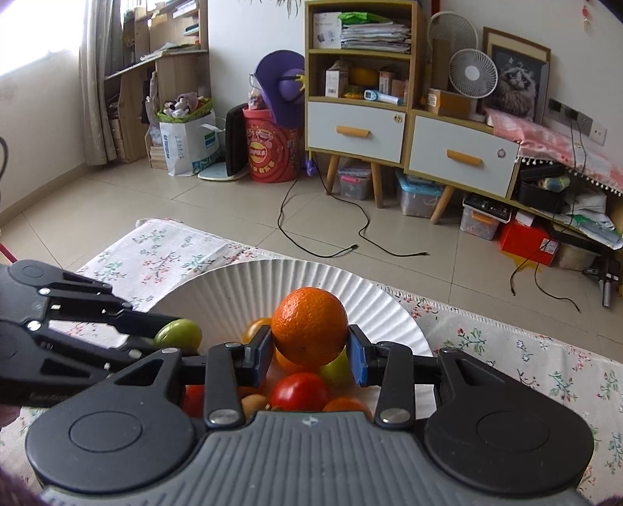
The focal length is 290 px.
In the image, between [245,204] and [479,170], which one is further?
[245,204]

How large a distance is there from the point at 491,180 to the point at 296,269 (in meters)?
0.851

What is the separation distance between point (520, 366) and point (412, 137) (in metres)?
0.826

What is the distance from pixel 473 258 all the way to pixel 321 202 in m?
0.598

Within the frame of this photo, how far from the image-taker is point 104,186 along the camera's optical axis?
54.70 inches

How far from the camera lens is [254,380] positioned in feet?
0.315

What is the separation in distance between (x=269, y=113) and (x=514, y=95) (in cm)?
99.0

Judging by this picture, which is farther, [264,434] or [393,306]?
[393,306]

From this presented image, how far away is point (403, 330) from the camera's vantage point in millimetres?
188

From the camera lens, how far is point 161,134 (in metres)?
1.261

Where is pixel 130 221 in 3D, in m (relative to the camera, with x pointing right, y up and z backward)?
(-0.756, 0.183, -1.052)

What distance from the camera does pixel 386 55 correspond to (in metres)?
0.713

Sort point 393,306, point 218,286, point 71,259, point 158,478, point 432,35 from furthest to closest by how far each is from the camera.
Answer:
point 71,259 → point 432,35 → point 218,286 → point 393,306 → point 158,478

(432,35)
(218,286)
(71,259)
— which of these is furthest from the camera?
(71,259)

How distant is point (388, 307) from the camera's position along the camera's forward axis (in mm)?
204

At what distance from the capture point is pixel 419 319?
23.6cm

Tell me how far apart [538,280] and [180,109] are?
5.485 ft

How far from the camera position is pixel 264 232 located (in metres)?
0.954

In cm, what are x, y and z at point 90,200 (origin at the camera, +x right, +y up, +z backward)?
(-121.4, 35.5, -124.8)

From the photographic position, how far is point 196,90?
1.397m

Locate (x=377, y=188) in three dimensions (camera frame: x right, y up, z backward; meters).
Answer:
(0.255, 0.283, -1.041)

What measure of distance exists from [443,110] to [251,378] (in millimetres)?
930

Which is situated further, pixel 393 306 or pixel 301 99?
pixel 301 99
